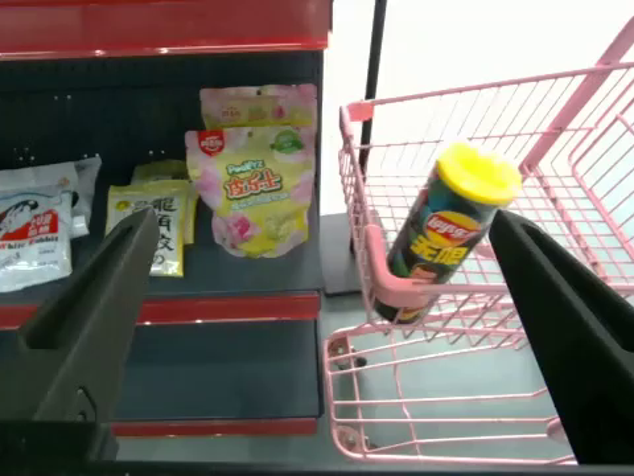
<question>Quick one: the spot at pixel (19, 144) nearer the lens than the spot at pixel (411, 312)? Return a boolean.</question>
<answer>false</answer>
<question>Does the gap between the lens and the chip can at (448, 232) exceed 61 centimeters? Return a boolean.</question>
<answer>false</answer>
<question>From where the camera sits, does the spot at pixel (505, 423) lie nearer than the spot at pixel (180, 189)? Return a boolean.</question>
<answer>false</answer>
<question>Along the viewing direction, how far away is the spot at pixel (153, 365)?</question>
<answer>around 94.6 centimeters</answer>
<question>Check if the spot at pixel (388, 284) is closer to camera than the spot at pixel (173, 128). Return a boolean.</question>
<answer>true</answer>
